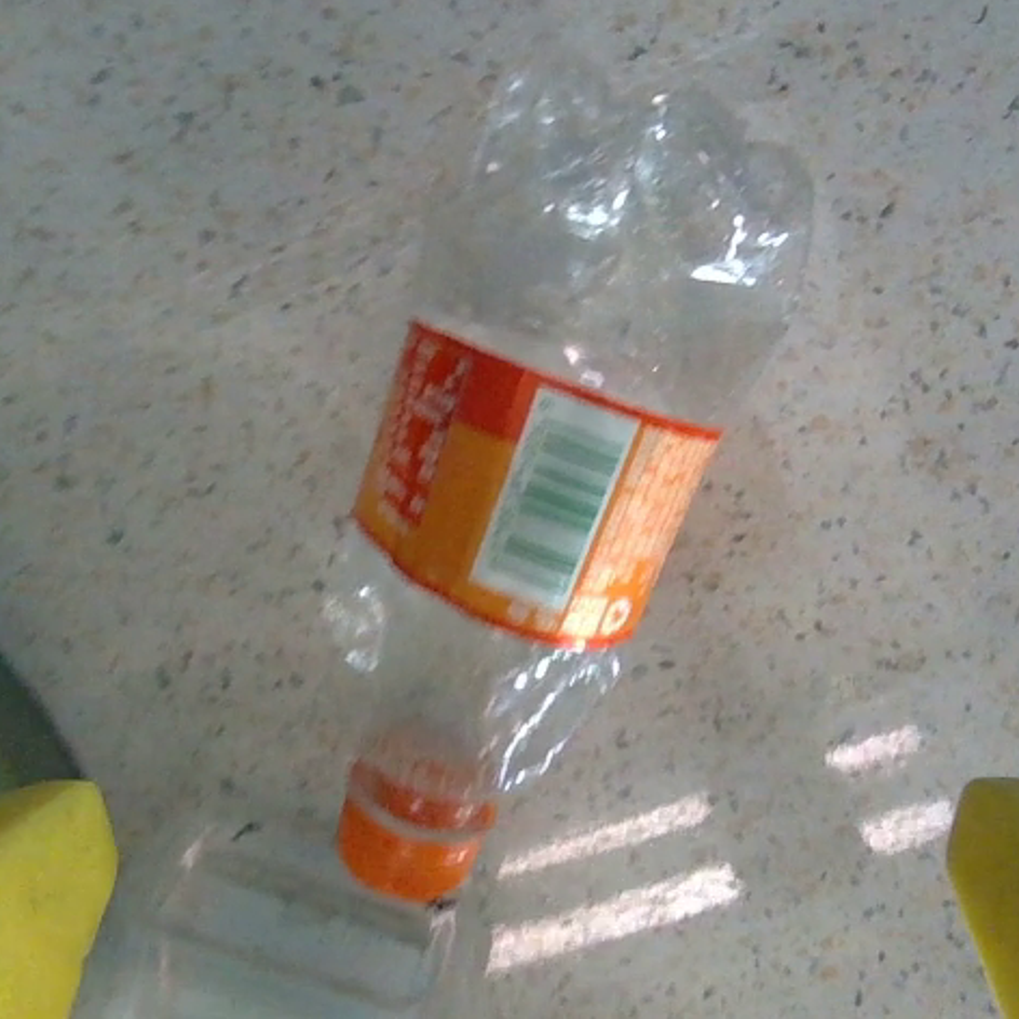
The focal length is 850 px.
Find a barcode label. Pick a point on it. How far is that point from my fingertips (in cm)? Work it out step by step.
Where the fingertips would meet: pixel (527, 823), depth: about 9.3 cm
Barcode label: pixel (577, 441), depth: about 12.8 cm
Forward = object depth - fingertip depth = 12.8 - 9.3 = 3.5 cm
Right of the fingertips: about 0.8 cm
Down from the fingertips: about -4.5 cm
Straight-line distance = sqrt(forward^2 + right^2 + down^2) = sqrt(3.5^2 + 0.8^2 + (-4.5)^2) = 5.8 cm
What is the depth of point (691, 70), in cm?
16.9
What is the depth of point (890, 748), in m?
0.194
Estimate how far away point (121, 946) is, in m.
0.167
